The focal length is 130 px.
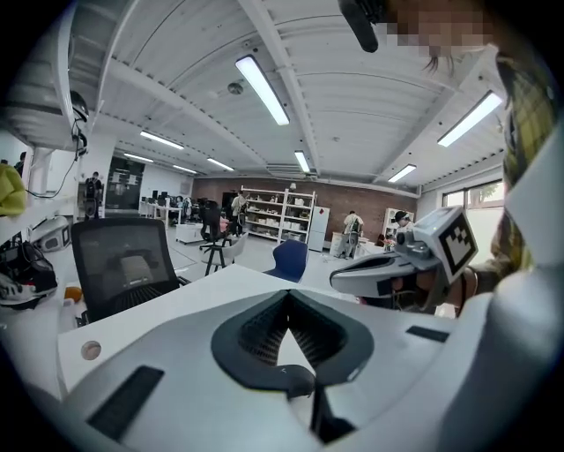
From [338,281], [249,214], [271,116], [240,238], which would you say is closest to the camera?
[338,281]

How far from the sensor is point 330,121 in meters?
2.07

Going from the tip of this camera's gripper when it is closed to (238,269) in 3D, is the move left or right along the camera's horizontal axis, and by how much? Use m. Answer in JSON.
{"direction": "left", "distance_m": 0.267}

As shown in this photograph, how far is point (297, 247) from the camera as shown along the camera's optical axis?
1466 millimetres

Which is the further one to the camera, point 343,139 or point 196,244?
point 196,244

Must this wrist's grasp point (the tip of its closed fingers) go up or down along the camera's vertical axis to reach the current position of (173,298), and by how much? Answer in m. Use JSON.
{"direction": "down", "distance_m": 0.207}

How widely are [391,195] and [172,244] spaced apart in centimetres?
696.4

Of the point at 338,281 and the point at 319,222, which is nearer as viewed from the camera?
the point at 338,281

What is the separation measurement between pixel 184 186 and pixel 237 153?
3.21 meters

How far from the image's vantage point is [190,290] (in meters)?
0.42

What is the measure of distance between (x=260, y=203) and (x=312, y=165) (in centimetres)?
248.4

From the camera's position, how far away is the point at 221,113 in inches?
83.80

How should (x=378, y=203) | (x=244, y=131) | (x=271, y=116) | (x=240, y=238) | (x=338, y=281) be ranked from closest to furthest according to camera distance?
1. (x=338, y=281)
2. (x=240, y=238)
3. (x=271, y=116)
4. (x=244, y=131)
5. (x=378, y=203)

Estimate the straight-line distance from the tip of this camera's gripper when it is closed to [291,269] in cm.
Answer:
138.7

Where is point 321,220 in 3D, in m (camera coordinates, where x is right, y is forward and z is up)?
(1.262, 4.508, 0.149)

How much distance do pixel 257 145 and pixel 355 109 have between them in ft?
8.96

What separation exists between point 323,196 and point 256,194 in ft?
9.00

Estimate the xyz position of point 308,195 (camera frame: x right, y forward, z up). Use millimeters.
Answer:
(861, 4648, 1039)

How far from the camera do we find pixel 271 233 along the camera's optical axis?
5.20m

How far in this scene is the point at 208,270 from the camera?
1.39 metres

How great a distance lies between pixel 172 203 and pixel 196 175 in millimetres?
2025

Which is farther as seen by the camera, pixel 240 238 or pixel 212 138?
pixel 212 138

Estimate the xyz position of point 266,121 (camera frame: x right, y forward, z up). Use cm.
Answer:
(-38.4, 237.9, 217.7)

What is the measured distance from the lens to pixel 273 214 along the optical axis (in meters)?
5.02

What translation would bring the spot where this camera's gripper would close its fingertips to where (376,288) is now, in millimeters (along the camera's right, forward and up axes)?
(101, 21, -22)

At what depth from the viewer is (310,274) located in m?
2.77

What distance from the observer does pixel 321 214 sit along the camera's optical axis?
4506 millimetres
